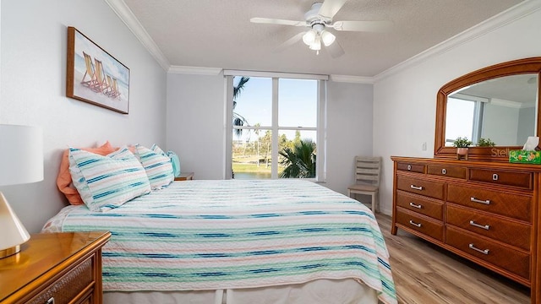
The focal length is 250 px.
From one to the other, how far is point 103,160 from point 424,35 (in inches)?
135

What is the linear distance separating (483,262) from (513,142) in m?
1.22

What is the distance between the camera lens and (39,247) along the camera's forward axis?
39.3 inches

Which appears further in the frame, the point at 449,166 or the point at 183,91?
the point at 183,91

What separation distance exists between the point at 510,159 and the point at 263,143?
3296 millimetres

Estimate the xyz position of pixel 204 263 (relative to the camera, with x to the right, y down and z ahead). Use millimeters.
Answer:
(-395, 662, 1495)

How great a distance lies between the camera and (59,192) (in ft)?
5.45

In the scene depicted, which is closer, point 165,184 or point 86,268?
point 86,268

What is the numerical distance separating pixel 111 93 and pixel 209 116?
6.73 ft

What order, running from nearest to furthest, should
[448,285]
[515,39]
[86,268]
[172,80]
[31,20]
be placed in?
[86,268] < [31,20] < [448,285] < [515,39] < [172,80]

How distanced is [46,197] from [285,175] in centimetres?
356

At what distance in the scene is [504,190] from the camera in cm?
202

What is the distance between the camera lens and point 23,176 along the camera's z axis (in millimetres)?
828

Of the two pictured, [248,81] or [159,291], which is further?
[248,81]

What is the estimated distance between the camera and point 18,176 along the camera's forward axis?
81 centimetres

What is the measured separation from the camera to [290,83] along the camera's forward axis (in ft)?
15.1

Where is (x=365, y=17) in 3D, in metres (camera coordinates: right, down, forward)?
(0.95, -1.35, 2.52)

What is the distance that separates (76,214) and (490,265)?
3.06 metres

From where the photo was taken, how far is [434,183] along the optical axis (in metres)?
2.69

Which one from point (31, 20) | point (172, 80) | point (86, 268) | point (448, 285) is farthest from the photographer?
point (172, 80)

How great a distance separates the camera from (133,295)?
1.47 meters

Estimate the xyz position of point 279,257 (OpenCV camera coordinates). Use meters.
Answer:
(0.06, 0.66, 1.57)

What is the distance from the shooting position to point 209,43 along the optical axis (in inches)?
125
